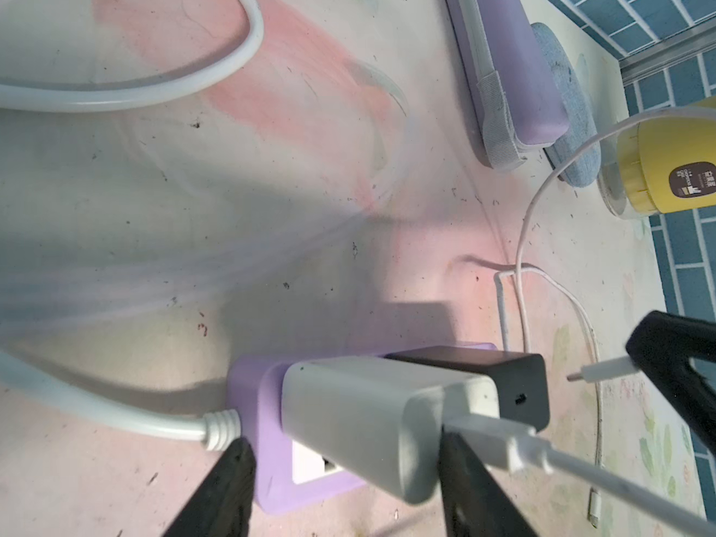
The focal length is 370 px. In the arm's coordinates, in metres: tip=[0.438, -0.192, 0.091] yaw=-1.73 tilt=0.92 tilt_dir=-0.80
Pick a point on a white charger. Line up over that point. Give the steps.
White charger: at (360, 415)
Going straight down, the gripper lands at: (266, 409)
Gap right in the image ≈ 0.006 m
Gap up in the image ≈ 0.004 m
Image right, in the arm's axes = (cos(yaw), sin(yaw)) = (cos(-1.73), sin(-1.73)) = (-0.159, -0.987)
Image up, in the arm's axes = (-sin(yaw), cos(yaw)) = (0.987, -0.159)
Move = gap right × image right + gap up × image up = 0.006 × (-0.159, -0.987) + 0.004 × (0.987, -0.159) = (0.003, -0.007) m
New position = tip + move = (0.438, -0.192) + (0.003, -0.007) = (0.441, -0.199) m
Length of the move = √(0.003² + (-0.007)²) = 0.008 m
Lined up before the move (within 0.02 m)? 0.008 < 0.02, so yes
